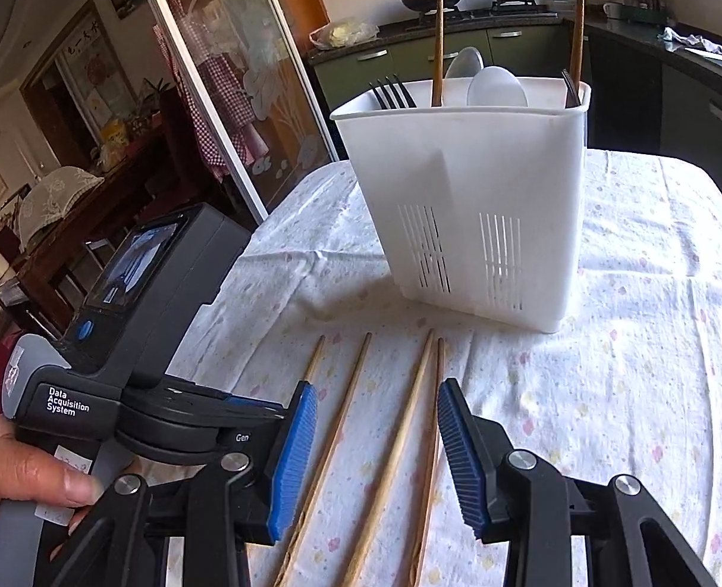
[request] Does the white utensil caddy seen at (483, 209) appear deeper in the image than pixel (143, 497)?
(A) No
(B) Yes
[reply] B
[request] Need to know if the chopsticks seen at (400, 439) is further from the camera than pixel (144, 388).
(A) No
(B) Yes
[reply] B
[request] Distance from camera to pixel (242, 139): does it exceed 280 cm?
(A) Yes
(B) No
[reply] B
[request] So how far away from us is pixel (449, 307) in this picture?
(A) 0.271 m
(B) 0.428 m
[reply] A
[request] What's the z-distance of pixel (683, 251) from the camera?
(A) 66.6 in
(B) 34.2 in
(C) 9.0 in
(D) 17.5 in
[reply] C
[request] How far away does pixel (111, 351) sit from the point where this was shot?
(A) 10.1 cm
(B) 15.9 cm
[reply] A
